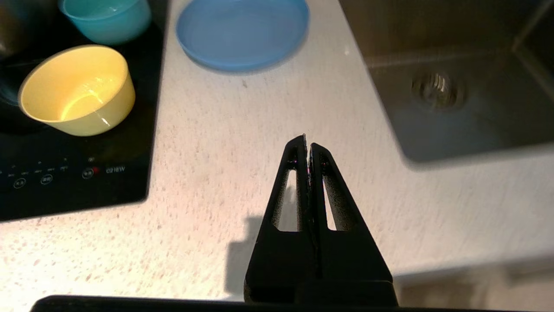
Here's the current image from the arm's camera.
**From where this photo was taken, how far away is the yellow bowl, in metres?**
0.382m

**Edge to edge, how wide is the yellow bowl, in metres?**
0.124m

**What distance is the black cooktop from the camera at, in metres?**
0.329m

